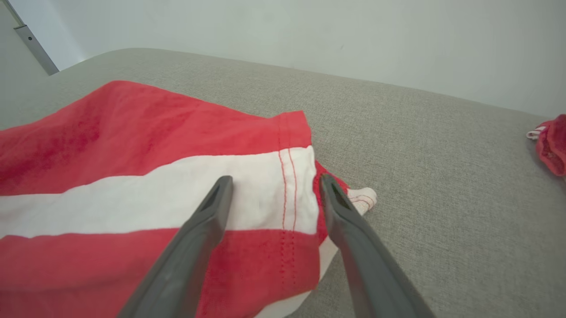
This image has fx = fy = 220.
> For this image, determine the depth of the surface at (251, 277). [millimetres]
89 millimetres
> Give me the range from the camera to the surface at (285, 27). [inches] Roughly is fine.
19 inches
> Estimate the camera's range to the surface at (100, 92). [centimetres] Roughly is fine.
16 centimetres
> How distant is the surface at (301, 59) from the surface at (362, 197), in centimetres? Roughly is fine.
44 centimetres
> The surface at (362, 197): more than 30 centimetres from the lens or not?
no
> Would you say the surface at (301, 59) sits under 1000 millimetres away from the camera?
yes
